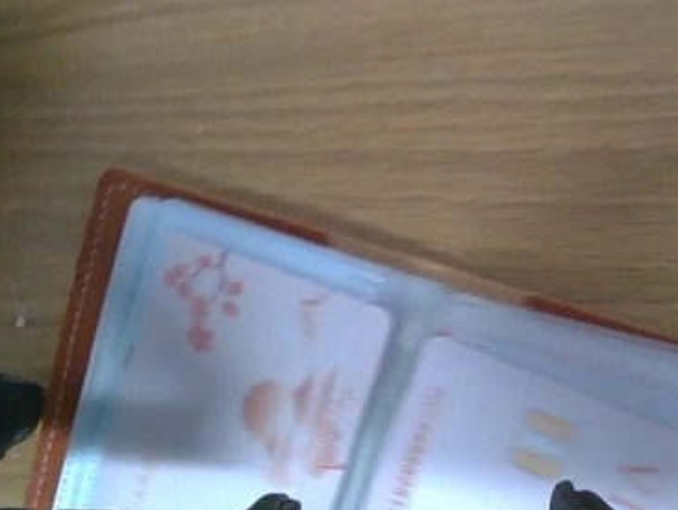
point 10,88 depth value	194 mm
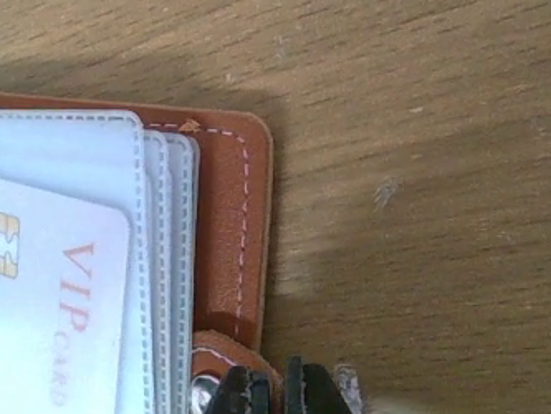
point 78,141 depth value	103 mm
